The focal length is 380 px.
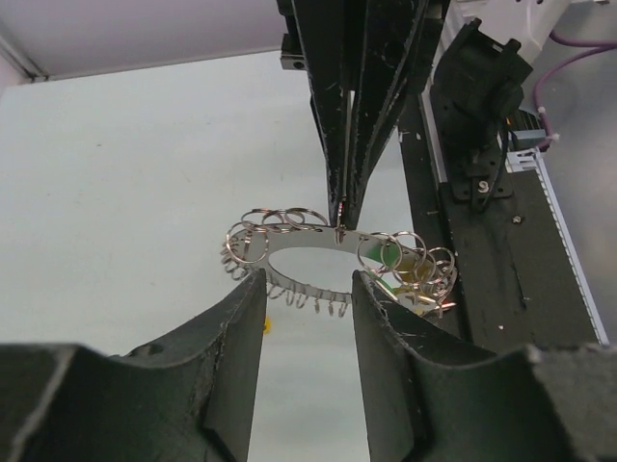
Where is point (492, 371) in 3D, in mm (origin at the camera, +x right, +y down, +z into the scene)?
(20, 15, 42)

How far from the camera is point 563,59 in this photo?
54.5 cm

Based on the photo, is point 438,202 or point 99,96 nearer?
point 438,202

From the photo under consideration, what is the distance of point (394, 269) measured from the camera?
0.653 feet

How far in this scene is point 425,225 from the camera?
466 millimetres

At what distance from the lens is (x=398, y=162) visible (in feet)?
1.664

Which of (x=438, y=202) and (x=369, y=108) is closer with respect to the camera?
(x=369, y=108)

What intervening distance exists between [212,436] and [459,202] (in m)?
0.440

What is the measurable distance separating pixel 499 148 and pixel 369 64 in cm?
39.2

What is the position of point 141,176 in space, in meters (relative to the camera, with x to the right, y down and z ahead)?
(-0.251, -0.085, 0.552)

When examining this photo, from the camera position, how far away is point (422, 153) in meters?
0.514

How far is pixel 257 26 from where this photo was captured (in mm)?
662

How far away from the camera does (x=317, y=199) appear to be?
493 mm

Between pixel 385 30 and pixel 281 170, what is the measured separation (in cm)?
39.1

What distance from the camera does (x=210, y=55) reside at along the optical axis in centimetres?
70.8

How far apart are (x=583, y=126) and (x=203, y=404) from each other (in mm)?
591

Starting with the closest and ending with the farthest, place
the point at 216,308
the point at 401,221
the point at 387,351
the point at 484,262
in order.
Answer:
the point at 387,351 < the point at 216,308 < the point at 484,262 < the point at 401,221

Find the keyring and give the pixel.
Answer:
[384, 240]
